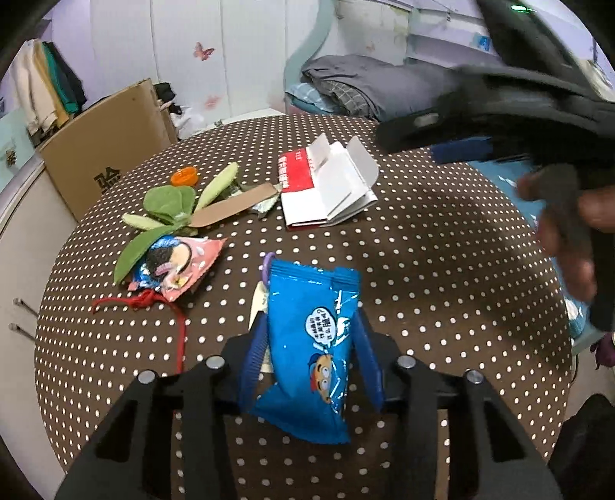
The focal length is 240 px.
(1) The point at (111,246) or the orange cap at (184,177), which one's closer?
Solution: the point at (111,246)
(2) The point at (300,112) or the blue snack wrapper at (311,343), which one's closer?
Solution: the blue snack wrapper at (311,343)
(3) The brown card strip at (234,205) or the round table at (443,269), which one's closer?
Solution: the round table
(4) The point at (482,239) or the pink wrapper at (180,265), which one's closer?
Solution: the pink wrapper at (180,265)
